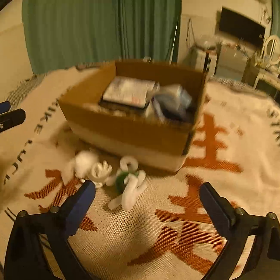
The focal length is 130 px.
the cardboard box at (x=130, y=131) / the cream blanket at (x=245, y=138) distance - 11 inches
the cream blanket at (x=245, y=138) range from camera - 9 inches
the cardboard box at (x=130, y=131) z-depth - 6 inches
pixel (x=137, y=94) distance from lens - 10 inches
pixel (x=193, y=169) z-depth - 8 inches
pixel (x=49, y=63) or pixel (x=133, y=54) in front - pixel (x=49, y=63)
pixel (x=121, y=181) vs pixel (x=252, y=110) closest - pixel (x=121, y=181)
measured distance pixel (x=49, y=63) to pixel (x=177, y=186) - 48 inches
